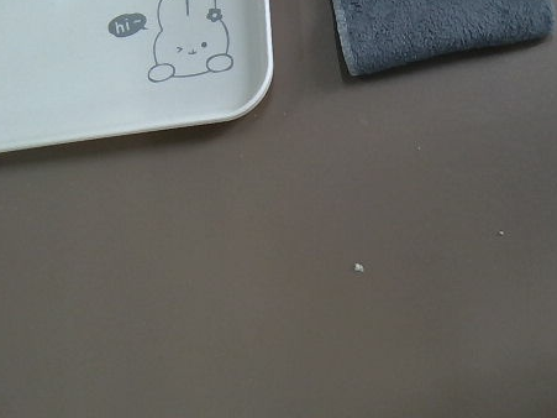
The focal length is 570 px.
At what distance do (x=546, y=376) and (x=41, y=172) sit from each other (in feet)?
1.137

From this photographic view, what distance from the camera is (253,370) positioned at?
346 mm

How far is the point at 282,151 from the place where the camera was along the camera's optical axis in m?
0.359

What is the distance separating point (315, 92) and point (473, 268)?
0.144 m

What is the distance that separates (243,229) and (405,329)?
4.57 inches

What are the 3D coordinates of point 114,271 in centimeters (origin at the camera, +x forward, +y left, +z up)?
(38.2, 10.7, -4.1)

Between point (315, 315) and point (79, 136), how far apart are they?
196 mm

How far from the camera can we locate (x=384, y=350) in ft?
1.067

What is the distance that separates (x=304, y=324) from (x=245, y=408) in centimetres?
6.2

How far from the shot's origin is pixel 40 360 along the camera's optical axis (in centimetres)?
38.9

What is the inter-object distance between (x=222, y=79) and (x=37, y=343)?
0.213 m

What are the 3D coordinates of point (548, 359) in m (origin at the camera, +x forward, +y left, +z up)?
(0.299, -0.147, -0.082)

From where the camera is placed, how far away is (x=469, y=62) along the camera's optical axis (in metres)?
0.332

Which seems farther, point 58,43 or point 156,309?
point 58,43

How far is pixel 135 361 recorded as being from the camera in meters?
0.370

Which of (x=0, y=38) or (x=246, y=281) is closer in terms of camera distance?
(x=246, y=281)

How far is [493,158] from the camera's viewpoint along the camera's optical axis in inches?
12.63

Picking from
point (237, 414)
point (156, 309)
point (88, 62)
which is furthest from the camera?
point (88, 62)

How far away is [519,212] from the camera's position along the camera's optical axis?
0.313 m

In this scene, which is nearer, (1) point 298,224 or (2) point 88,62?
(1) point 298,224

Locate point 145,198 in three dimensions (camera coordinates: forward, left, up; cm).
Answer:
(38.2, 8.7, 0.7)

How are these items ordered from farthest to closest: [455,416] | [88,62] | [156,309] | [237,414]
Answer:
1. [88,62]
2. [156,309]
3. [237,414]
4. [455,416]

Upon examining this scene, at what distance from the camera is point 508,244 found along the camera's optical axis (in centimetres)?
31.3
